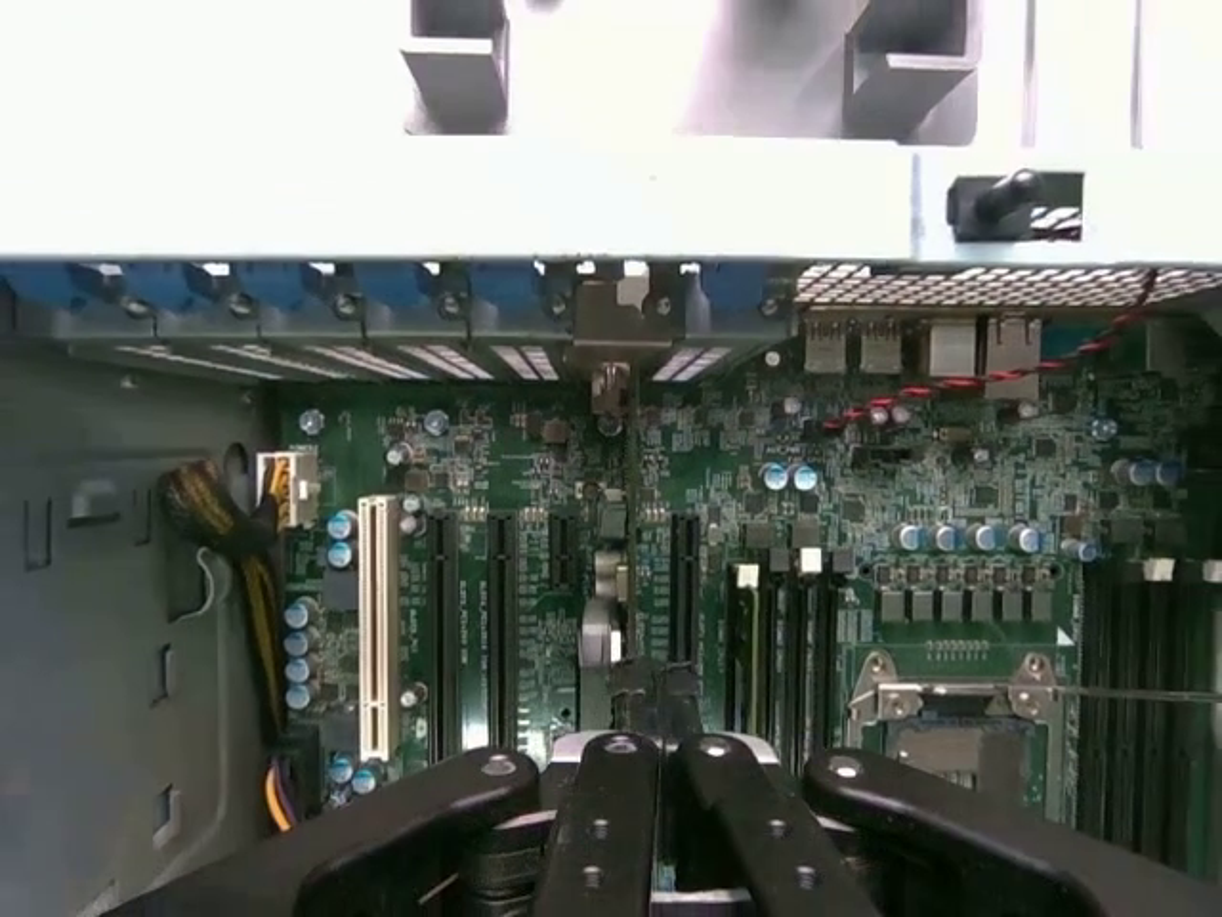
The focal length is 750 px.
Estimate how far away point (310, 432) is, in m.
0.252
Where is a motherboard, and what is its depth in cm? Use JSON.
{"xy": [867, 581], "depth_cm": 25.7}
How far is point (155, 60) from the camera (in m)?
0.263
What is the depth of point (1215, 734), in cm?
26.1
